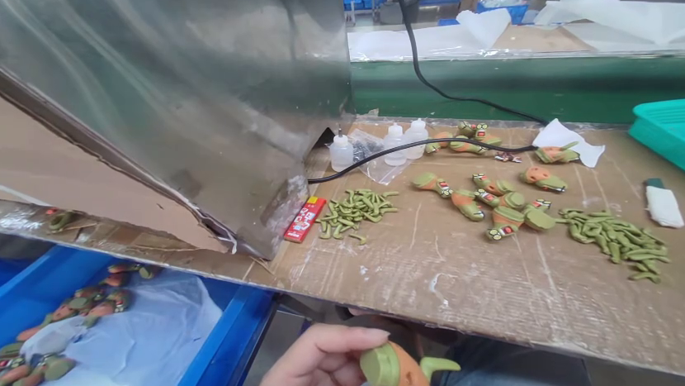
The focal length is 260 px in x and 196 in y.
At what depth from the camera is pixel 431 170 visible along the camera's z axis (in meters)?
0.409

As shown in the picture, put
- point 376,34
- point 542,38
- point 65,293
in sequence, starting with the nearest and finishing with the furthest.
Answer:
point 65,293 < point 542,38 < point 376,34

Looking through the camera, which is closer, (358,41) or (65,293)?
(65,293)

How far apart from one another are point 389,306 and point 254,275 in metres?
0.158

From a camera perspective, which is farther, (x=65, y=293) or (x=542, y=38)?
(x=542, y=38)

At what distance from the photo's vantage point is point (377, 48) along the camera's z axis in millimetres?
790

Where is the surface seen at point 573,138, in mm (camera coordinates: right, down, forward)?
(359, -113, 392)

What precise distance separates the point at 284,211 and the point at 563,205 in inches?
14.11

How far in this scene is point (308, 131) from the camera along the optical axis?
0.335 metres

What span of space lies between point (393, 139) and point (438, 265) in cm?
22.7

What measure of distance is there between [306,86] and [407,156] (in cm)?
20.8

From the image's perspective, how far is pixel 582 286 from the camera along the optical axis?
28.0cm

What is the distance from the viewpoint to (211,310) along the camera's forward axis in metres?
0.479

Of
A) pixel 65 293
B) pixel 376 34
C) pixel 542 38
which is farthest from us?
pixel 376 34

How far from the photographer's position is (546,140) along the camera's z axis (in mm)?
397

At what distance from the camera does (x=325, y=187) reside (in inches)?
15.89

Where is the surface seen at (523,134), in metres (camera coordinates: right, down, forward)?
(0.315, -0.137, 0.437)

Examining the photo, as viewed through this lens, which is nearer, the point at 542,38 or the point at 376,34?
the point at 542,38

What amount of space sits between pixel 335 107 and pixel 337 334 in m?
0.377

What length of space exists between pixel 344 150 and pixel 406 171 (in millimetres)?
111

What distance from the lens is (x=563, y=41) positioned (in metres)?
0.709

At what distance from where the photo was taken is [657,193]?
1.090ft

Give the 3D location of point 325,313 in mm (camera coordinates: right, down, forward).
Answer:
(-58, 528, 936)
